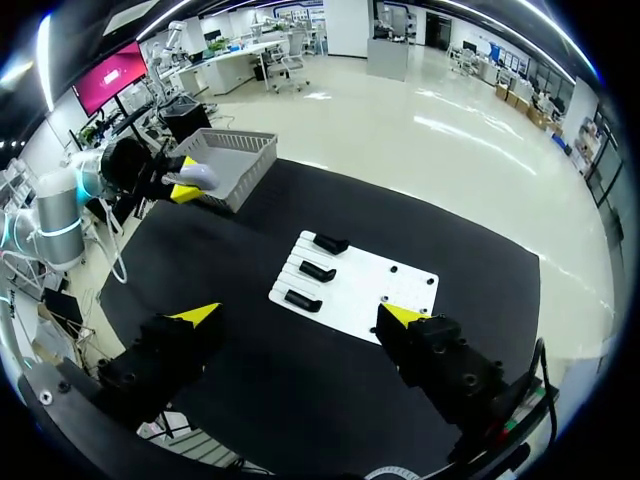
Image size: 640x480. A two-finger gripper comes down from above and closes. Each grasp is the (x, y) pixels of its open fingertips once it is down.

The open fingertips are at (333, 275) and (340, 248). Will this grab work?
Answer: No

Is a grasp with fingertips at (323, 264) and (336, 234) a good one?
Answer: Yes

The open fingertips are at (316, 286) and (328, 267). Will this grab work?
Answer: Yes

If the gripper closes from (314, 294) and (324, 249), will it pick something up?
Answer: No

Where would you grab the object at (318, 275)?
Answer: [[313, 284], [322, 264]]

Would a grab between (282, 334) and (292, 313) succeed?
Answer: No

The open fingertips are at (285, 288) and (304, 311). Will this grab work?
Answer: No

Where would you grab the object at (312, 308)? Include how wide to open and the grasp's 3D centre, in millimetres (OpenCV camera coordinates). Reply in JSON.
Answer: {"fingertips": [[299, 314], [309, 293]], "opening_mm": 42, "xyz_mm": [-6, 123, 357]}

